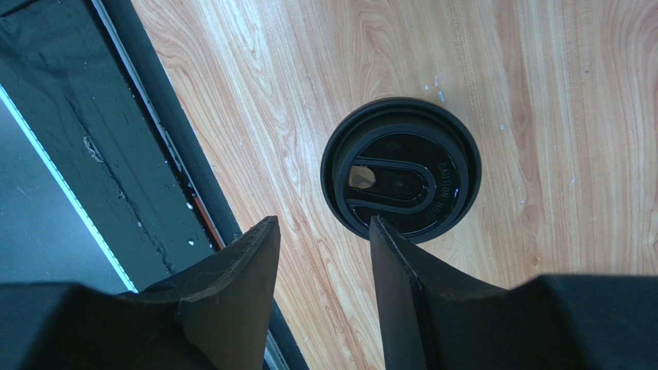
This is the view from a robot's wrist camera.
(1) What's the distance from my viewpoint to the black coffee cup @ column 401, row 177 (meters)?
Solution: 0.178
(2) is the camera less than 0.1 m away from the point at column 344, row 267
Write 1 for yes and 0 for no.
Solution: 0
